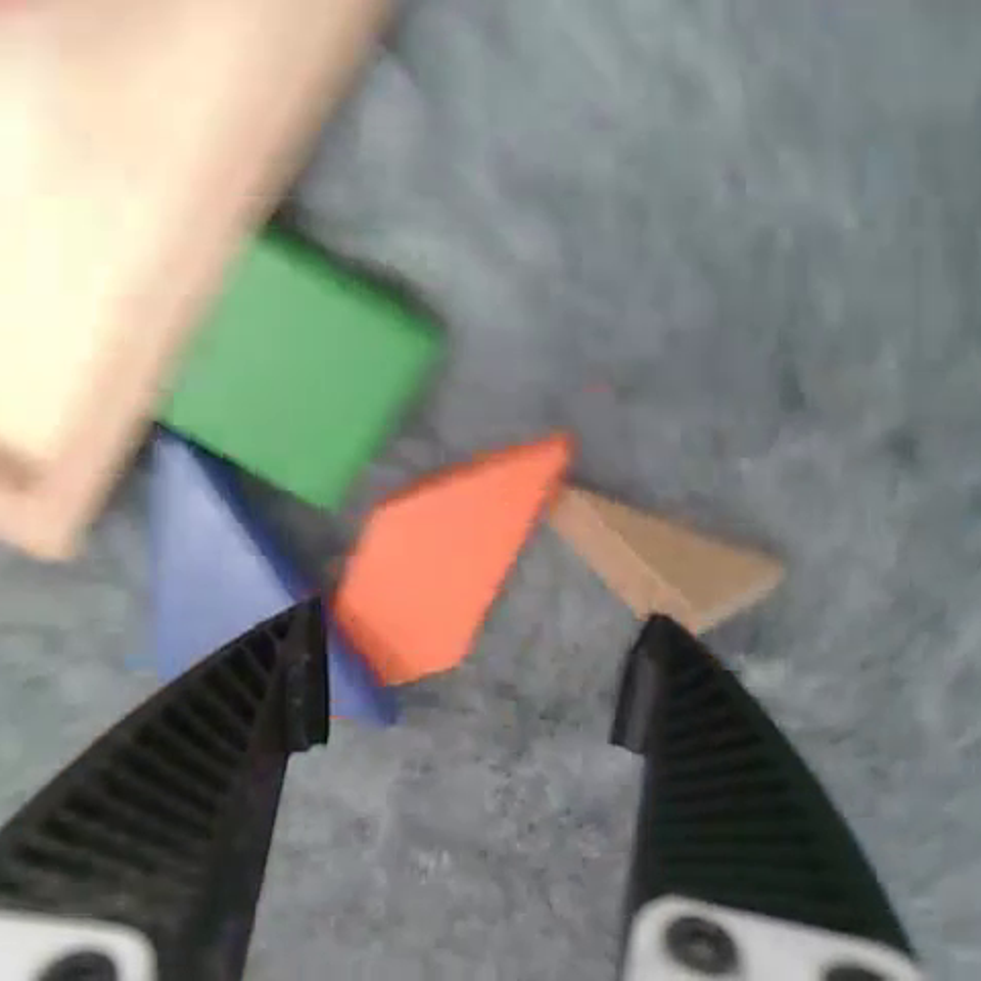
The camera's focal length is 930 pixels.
Tell me how long the tan triangle at (673, 563) is, end to end. Give it in millimeters. Tell me briefly.
Answer: That's around 36 millimetres.
Determine whether the tan triangle at (673, 563) is narrower than 30 millimetres. Return a boolean.
Answer: true
So how far away from us is the tan triangle at (673, 563) in this picture (millimeters)? Tell me briefly.
Answer: 160 millimetres.
